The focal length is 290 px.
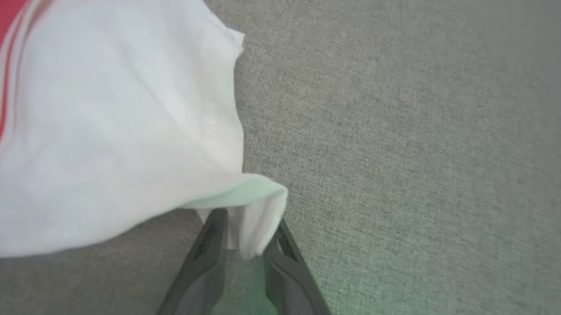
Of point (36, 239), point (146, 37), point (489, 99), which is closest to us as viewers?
point (36, 239)

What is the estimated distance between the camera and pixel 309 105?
13.1 cm

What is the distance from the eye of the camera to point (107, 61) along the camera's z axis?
0.094 m

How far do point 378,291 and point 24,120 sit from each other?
126 millimetres

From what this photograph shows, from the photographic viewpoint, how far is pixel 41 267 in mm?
78

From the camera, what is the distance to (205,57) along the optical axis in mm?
111

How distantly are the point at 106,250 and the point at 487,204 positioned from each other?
143 mm

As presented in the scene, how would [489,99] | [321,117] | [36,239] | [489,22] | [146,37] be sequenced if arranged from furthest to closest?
[489,22] → [489,99] → [321,117] → [146,37] → [36,239]

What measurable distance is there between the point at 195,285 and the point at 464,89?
16.1 cm

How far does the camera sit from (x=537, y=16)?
0.805 ft

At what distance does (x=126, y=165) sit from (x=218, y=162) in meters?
0.029

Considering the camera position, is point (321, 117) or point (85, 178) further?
point (321, 117)

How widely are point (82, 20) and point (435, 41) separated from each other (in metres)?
0.178

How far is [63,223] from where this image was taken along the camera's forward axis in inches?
3.02

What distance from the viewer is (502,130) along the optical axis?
0.152m

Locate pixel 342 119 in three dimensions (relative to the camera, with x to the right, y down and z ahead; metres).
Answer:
(0.026, -0.016, 0.132)

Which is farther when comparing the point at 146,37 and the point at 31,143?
the point at 146,37

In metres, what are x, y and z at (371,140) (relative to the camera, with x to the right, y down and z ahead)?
(0.037, -0.007, 0.130)

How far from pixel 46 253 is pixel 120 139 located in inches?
1.58

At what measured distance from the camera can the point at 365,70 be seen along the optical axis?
0.497 ft

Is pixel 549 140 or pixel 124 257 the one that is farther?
pixel 549 140

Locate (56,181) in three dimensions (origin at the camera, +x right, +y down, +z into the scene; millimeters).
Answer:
(-65, 7, 77)

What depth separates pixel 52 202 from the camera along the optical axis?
76 mm
